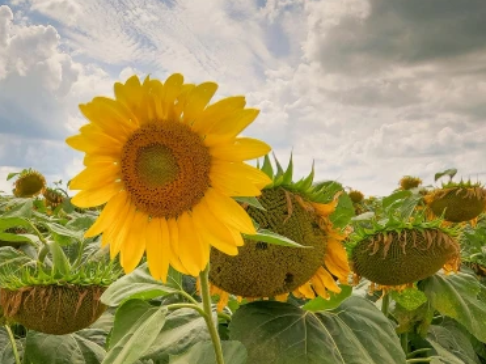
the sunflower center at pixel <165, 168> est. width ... 10.1 cm
